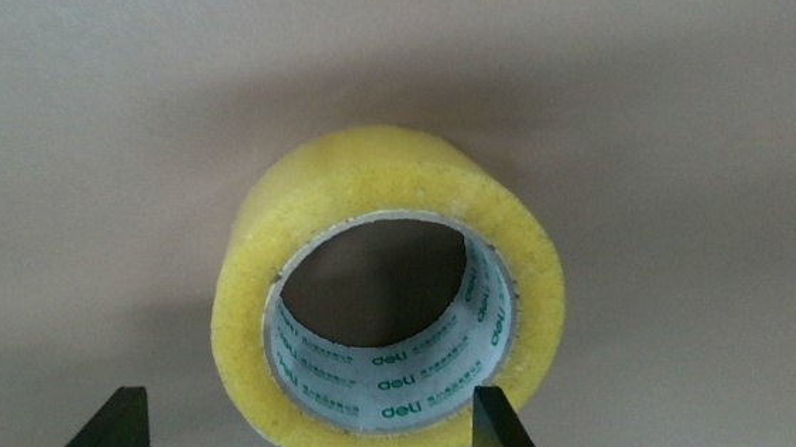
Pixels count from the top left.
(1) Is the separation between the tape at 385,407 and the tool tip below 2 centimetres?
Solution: nope
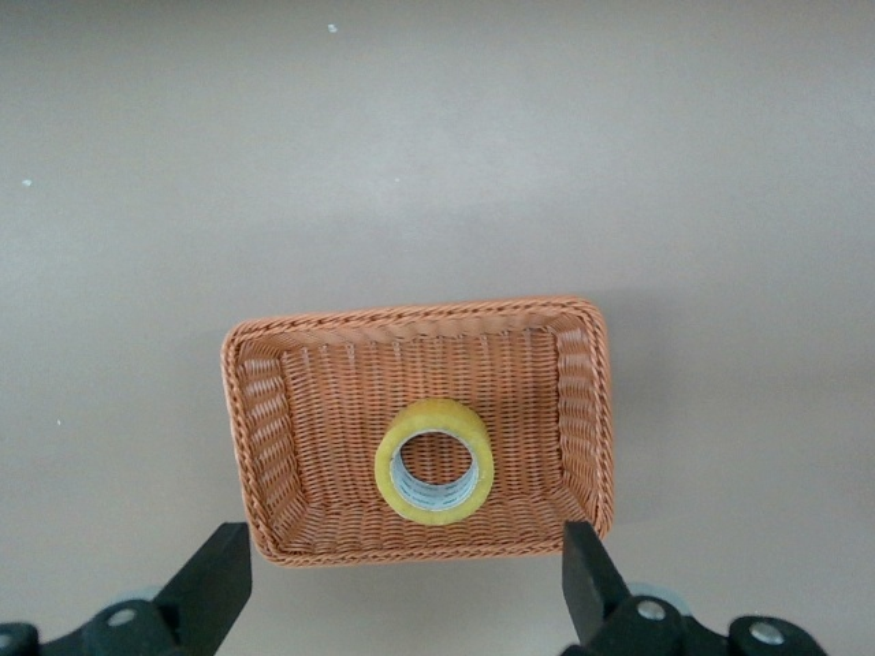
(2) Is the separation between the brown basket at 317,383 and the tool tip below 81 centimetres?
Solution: yep
